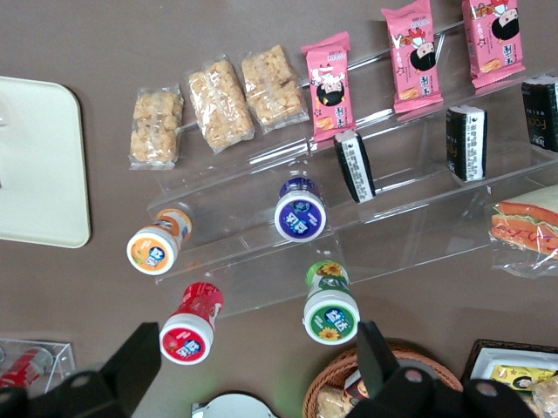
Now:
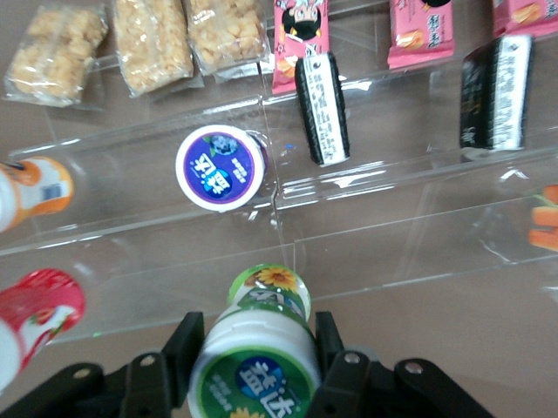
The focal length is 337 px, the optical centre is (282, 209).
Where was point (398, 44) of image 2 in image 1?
[401, 99]
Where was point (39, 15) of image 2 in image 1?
[138, 102]
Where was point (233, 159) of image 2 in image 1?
[308, 214]
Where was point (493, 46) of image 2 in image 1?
[462, 119]
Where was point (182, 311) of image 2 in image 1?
[282, 296]
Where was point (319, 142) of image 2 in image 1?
[356, 190]
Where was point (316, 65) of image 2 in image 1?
[349, 145]
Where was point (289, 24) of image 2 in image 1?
[322, 95]
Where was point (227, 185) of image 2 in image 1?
[306, 228]
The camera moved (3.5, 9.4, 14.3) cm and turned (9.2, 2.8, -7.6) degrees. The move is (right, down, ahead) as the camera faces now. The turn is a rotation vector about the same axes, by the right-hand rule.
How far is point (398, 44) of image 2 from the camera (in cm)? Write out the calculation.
In image 1: (401, 99)
Lens distortion: small
Corrected for the turn = (401, 99) rotated by (-9.2, -2.8, 7.6) degrees = (388, 172)
Disparity in y = 172 - 44 = 128 px
Pixels from centre = 172 - 209 = -37 px
Depth = (focal length * move down - pixels from centre * move ahead) / disparity = (337 * 9.4 - (-37) * 14.3) / 128 = (3167.8 - (-529.1)) / 128 = 3696.9 / 128 = 28.9 cm
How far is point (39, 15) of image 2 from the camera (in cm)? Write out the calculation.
In image 1: (138, 102)
Lens distortion: small
Corrected for the turn = (138, 102) rotated by (-9.2, -2.8, 7.6) degrees = (136, 139)
Disparity in y = 139 - 15 = 124 px
Pixels from centre = 139 - 209 = -70 px
Depth = (focal length * move down - pixels from centre * move ahead) / disparity = (337 * 9.4 - (-70) * 14.3) / 124 = (3167.8 - (-1001)) / 124 = 4168.8 / 124 = 33.6 cm
